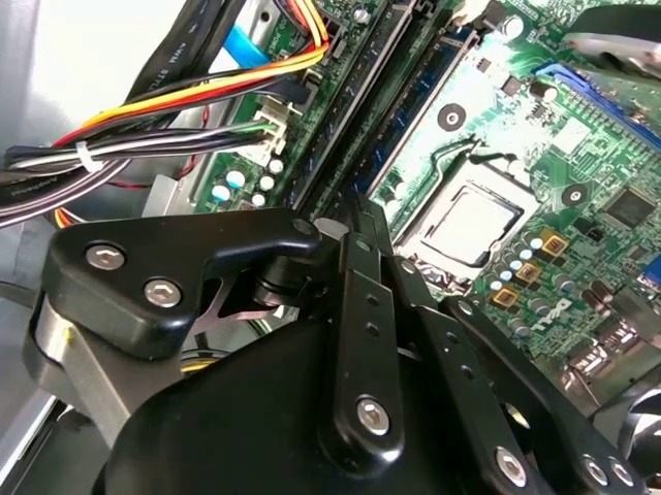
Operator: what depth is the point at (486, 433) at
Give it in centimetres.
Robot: 7.2 cm
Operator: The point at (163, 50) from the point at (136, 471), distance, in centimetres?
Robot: 9.8 cm
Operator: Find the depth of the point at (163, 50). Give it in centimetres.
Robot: 10.5 cm
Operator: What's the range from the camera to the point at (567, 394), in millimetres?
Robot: 254 mm
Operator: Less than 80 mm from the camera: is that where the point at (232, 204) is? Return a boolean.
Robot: false
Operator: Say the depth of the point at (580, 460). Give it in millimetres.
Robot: 82 mm
